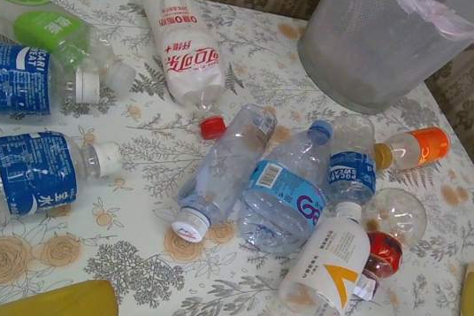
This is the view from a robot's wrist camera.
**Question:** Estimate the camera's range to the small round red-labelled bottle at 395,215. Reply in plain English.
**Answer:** The small round red-labelled bottle at 395,215 lies at roughly 42.9 centimeters from the camera.

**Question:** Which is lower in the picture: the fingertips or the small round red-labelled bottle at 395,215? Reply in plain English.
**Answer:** The fingertips are lower in the picture.

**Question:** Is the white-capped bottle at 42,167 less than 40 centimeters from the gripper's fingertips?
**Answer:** Yes.

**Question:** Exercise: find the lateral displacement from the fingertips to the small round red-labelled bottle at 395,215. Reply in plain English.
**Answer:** Compared with the fingertips, the small round red-labelled bottle at 395,215 sits off to the side by 14.2 centimeters right.

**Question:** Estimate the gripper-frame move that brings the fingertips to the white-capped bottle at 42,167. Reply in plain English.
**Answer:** In the tool frame, the offset from the fingertips to the white-capped bottle at 42,167 is 18.6 centimeters left, 4.3 centimeters down and 16.7 centimeters forward.

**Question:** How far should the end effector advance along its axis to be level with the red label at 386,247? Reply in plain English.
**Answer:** In the gripper's forward direction, the gap from the tips to the red label at 386,247 measures 24.8 centimeters.

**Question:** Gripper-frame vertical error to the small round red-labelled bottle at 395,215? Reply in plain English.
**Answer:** The TCP, moving up or down in the end effector's frame to center on the small round red-labelled bottle at 395,215, needs to go 16.9 centimeters down.

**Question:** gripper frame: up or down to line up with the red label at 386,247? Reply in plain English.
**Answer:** To aim directly at the red label at 386,247, the end effector must shift, in its own frame, down.

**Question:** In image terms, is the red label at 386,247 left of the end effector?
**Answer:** No.

